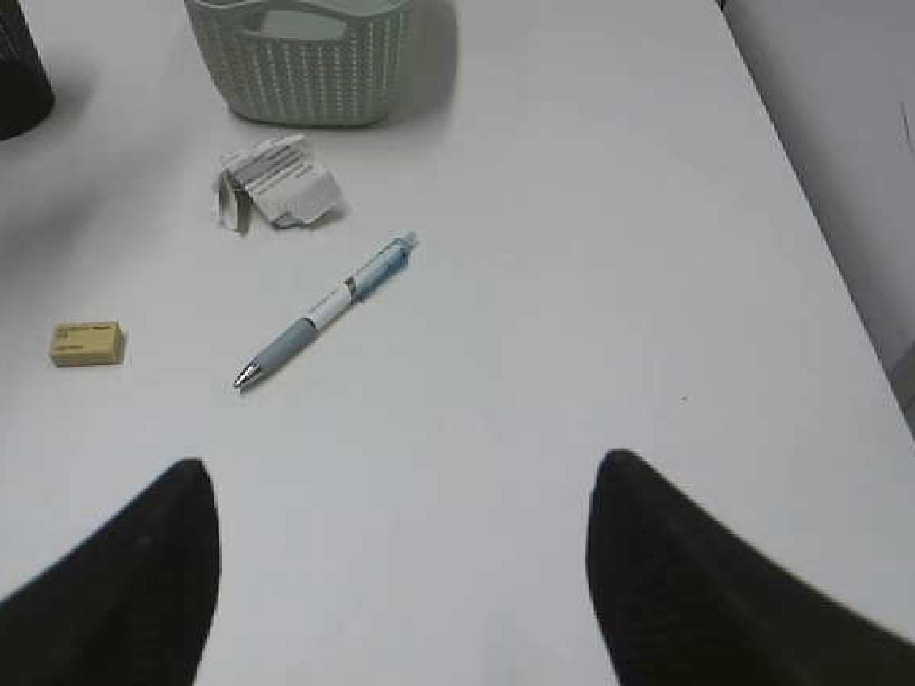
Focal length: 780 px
(1) In the camera image, if the gripper moves a little to the right, is it moving toward or away from the eraser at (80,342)?
A) away from
B) toward
Solution: A
(2) To centre the basket at (291,62) by extending the frame, which side should I extend, right or left?
A) left
B) right
Solution: A
